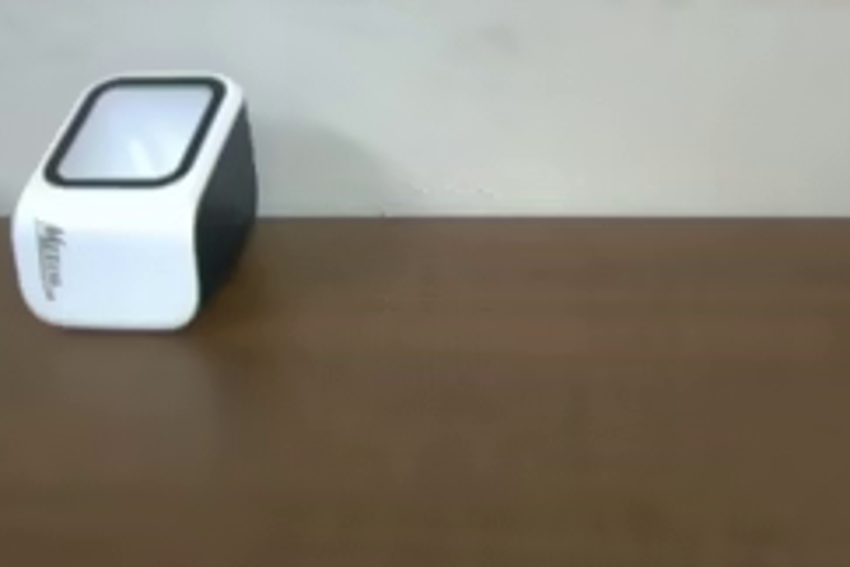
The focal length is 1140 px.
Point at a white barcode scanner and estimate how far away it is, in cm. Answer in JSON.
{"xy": [134, 215], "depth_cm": 50.9}
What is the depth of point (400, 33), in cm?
59.1
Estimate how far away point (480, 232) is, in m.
0.612
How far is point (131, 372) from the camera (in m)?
0.502
